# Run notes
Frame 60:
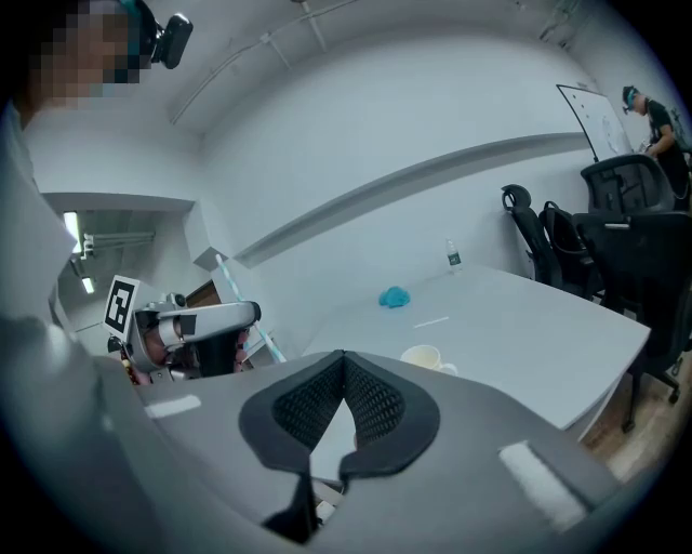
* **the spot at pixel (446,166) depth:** 38 in
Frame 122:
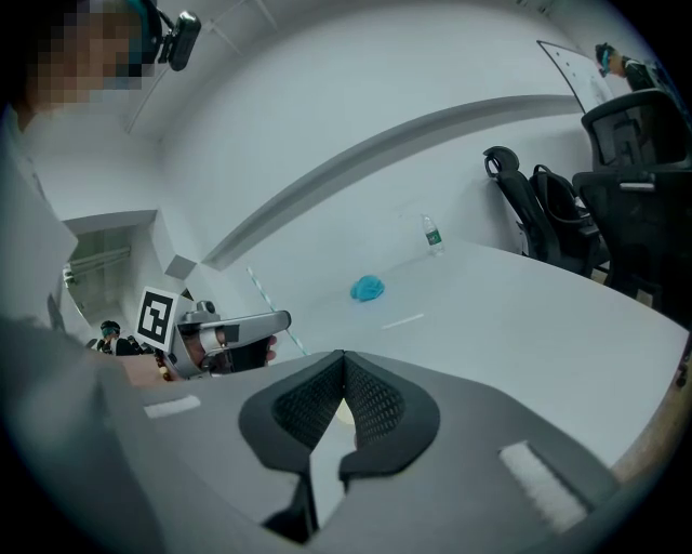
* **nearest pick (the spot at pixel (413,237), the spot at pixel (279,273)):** The spot at pixel (413,237)
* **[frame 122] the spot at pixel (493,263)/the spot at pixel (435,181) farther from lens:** The spot at pixel (435,181)
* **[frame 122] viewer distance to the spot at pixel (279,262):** 47 in
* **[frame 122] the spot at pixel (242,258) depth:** 49 in
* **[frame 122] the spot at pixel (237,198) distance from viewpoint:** 38 in
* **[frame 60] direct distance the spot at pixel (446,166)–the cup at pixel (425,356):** 51 in
